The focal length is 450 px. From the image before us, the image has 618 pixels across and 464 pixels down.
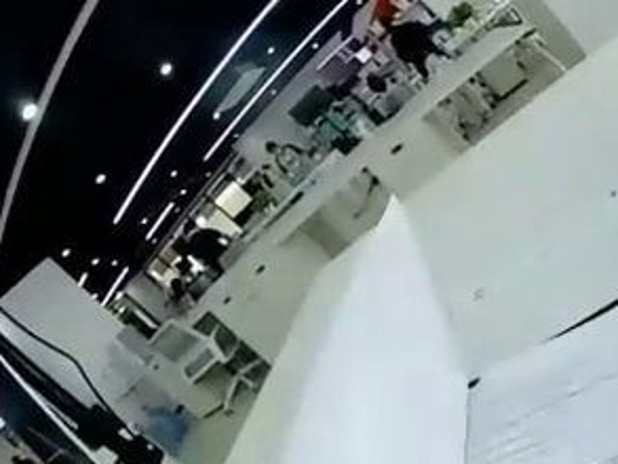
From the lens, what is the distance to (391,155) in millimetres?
2358

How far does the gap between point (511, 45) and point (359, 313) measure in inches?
75.26

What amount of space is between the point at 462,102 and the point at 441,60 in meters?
1.644

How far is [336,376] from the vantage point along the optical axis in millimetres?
616

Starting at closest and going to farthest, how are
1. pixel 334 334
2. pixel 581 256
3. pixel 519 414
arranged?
pixel 519 414, pixel 581 256, pixel 334 334

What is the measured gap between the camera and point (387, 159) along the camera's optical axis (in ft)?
7.788

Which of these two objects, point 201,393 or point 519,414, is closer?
point 519,414

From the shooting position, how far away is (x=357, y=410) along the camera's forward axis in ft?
1.613

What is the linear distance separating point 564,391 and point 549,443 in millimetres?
44

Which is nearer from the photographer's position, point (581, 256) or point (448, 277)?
point (581, 256)

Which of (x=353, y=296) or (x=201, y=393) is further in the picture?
(x=201, y=393)

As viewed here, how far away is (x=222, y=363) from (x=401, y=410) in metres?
2.939

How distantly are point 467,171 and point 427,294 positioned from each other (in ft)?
1.290

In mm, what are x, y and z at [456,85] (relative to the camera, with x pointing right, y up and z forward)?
(769, 794, 2160)

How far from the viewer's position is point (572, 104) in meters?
0.695

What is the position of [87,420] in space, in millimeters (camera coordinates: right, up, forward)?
(-314, -257, 531)

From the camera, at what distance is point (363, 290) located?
32.44 inches

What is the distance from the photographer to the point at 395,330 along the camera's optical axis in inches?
23.31

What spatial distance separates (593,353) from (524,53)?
15.795 ft

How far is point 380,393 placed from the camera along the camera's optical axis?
0.484 m

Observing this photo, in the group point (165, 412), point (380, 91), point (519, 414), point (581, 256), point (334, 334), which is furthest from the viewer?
point (380, 91)

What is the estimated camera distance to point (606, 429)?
0.211 m

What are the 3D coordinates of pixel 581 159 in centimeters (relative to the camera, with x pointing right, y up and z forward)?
(37.2, 12.3, 52.8)
